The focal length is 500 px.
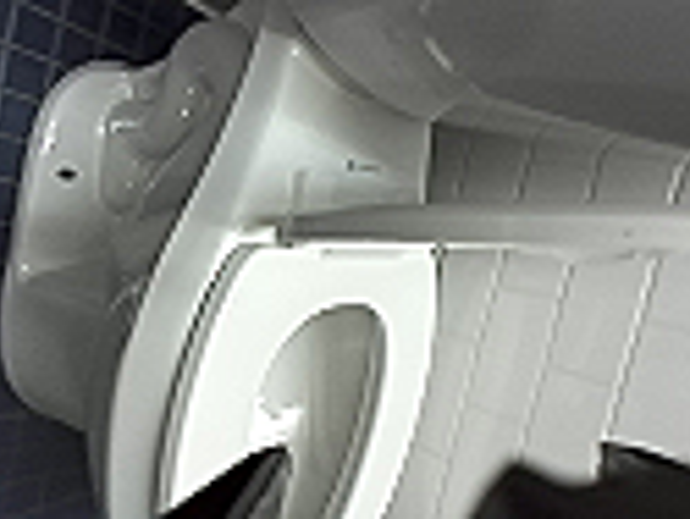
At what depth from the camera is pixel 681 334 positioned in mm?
578

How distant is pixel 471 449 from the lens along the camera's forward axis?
2.174 feet

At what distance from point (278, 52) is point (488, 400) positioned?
0.51 m

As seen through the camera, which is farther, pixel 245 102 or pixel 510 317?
pixel 510 317

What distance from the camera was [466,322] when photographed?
0.69 m

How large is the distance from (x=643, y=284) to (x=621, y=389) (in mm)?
131

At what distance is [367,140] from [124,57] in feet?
1.40

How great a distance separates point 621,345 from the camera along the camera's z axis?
0.60 meters

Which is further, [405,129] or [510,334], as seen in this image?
[510,334]

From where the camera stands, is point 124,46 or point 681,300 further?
point 124,46

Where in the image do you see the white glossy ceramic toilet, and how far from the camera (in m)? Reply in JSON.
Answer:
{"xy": [300, 168], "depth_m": 0.405}

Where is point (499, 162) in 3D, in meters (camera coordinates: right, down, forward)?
(0.218, -0.137, 0.702)

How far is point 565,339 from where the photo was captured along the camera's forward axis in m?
0.63

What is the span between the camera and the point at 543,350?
2.096 ft

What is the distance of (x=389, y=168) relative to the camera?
0.50 m

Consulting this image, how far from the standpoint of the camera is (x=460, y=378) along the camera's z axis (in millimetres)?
681

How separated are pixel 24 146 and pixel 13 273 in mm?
159

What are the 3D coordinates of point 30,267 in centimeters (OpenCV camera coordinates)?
(-39.7, 1.1, 62.1)
